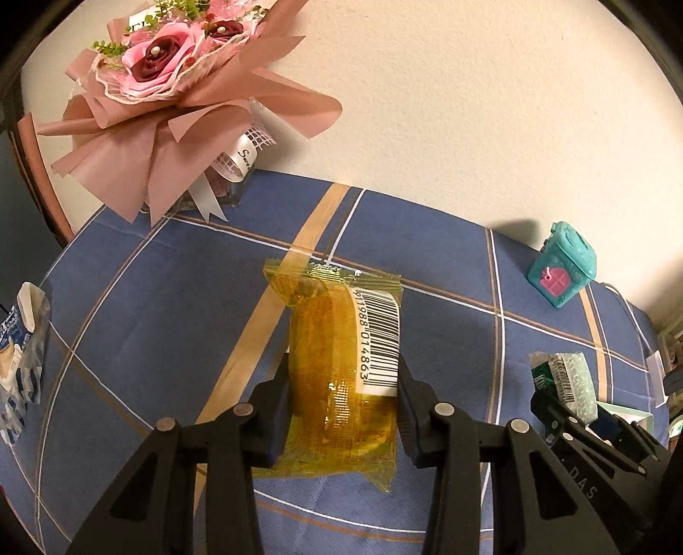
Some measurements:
### the depth at the spot at column 372, row 316?
(A) 17 cm
(B) 6 cm
(C) 4 cm
(D) 10 cm
D

### the depth at the spot at column 475, row 395?
(A) 13 cm
(B) 20 cm
B

### the depth at the spot at column 243, row 120?
(A) 15 cm
(B) 7 cm
A

### the depth at the spot at column 459, row 170?
(A) 20 cm
(B) 14 cm
(C) 44 cm
(D) 30 cm
D

### the depth at the spot at column 136, row 318?
(A) 21 cm
(B) 9 cm
(C) 14 cm
A

